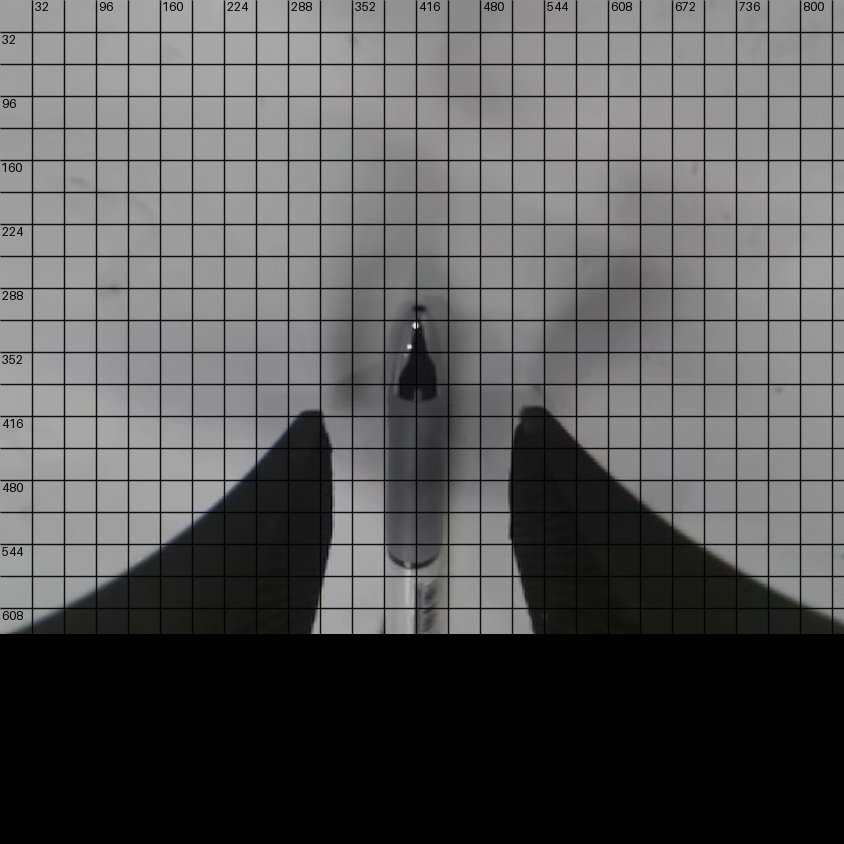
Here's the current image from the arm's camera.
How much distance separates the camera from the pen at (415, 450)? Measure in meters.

Relative to the camera, the pen at (415, 450) sits at a depth of 0.121 m.

